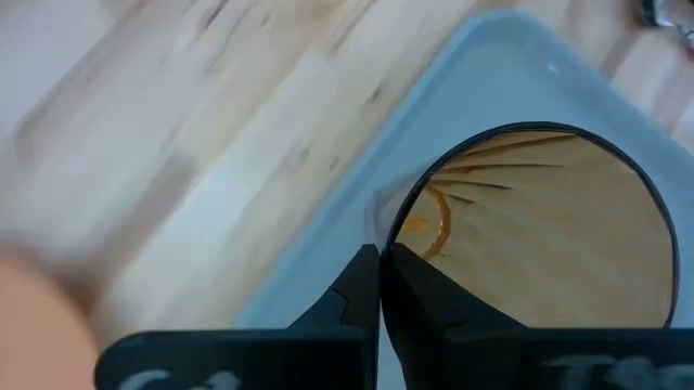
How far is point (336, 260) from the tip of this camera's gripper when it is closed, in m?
0.197

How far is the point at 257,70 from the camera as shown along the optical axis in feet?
1.000

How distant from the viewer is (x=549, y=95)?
0.351m

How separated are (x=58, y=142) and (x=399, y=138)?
0.279m

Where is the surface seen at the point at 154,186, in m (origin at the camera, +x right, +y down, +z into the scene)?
(-0.159, -0.010, 0.283)

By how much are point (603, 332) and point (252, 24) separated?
33.8 centimetres

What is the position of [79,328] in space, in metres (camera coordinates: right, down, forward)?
(-0.203, 0.097, 0.260)

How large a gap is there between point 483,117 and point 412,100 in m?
0.073

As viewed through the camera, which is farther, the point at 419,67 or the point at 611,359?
the point at 419,67

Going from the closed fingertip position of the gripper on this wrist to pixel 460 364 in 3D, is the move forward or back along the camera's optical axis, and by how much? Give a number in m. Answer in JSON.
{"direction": "back", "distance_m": 0.058}

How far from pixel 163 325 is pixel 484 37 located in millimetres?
381

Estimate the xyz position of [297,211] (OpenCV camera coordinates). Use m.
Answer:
(-0.045, 0.011, 0.301)

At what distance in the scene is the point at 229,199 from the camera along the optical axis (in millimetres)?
292

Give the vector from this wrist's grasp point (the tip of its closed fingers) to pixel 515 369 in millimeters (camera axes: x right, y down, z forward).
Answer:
(8, -1, -72)

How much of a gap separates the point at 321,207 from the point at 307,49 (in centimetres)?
14.3

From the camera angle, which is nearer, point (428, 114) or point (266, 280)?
point (266, 280)

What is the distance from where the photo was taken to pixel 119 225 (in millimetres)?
276

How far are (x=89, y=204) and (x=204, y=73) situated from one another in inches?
5.49

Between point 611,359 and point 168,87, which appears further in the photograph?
point 168,87

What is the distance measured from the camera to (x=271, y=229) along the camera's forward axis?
0.297 metres

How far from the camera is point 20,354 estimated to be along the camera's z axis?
0.257 meters

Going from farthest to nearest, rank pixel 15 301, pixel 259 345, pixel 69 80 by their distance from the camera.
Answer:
pixel 69 80, pixel 15 301, pixel 259 345

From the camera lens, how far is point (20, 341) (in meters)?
0.257

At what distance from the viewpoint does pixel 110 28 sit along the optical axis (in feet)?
0.937

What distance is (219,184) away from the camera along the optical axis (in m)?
0.292

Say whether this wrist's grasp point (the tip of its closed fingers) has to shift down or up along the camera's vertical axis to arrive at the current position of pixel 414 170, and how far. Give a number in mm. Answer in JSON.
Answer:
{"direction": "up", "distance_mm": 45}

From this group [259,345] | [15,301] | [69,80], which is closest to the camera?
[259,345]
